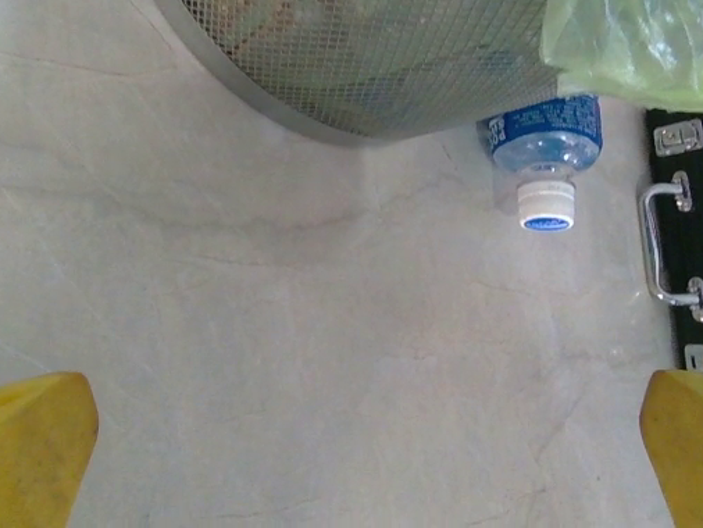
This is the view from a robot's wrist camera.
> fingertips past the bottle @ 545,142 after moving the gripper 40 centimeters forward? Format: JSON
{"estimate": true}
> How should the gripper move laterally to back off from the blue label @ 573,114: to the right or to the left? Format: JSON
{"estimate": "left"}
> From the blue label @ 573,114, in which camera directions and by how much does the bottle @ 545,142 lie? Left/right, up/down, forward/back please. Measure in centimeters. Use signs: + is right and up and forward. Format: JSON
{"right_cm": -1.5, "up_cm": -1.5, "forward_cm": 0.2}
